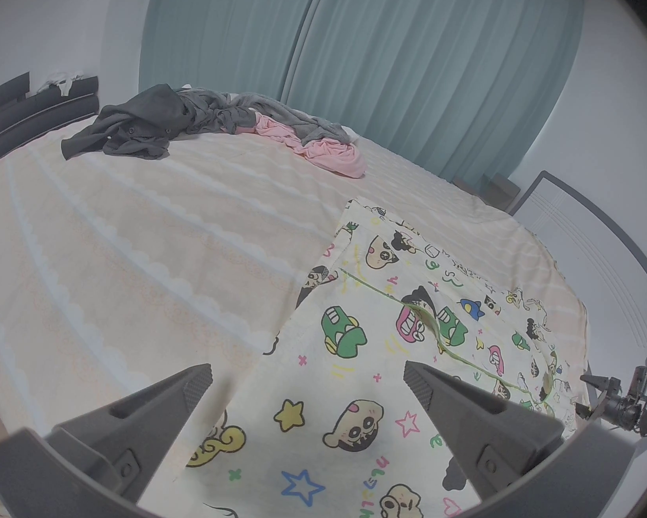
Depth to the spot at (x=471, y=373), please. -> Approx. 18.3 centimeters.
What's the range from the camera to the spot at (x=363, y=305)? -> Approx. 19.1 centimeters.
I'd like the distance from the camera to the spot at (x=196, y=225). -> Approx. 19.6 centimeters.
